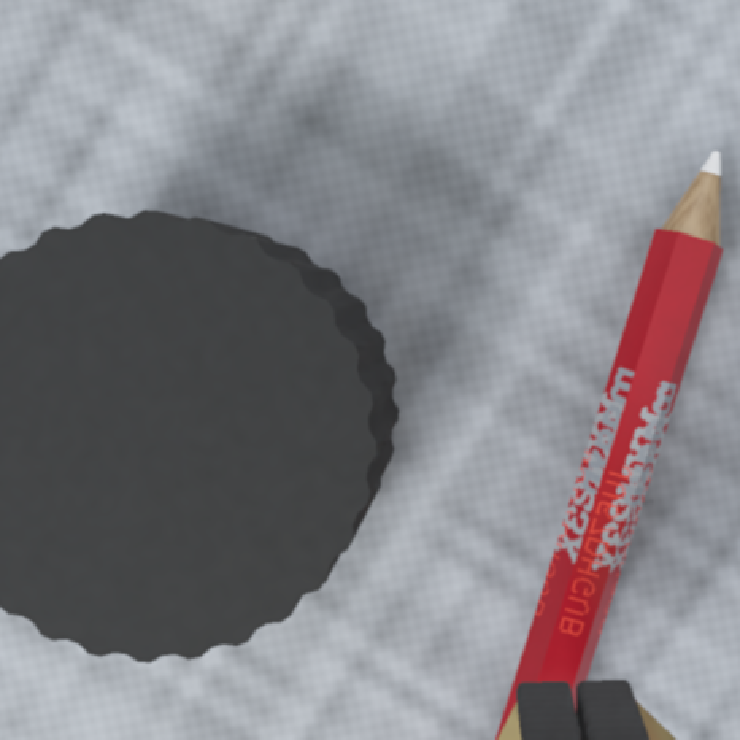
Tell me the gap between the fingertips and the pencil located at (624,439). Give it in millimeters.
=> Close to 40 mm.
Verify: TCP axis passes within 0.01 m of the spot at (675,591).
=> no
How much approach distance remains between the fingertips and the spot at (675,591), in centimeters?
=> Still 2.6 cm.
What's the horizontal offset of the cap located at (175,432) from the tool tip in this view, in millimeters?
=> Probably 47 mm left.
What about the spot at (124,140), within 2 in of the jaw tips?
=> no
